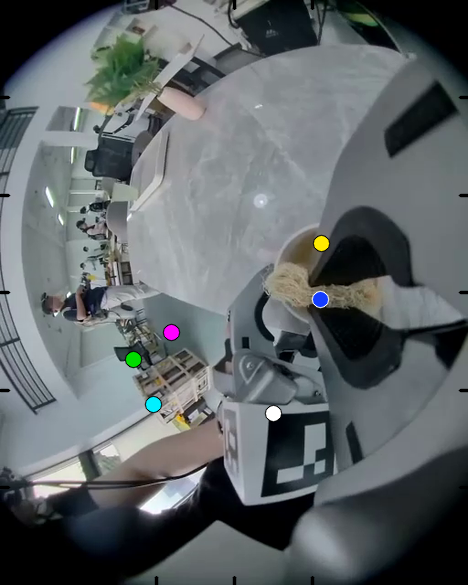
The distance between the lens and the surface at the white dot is 6cm.
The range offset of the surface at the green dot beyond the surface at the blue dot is 189cm.
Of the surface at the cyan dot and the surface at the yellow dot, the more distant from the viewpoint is the surface at the cyan dot.
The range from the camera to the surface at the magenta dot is 216cm.
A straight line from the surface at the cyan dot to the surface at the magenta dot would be 122cm long.
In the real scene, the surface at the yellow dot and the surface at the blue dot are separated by 4cm, point to point.
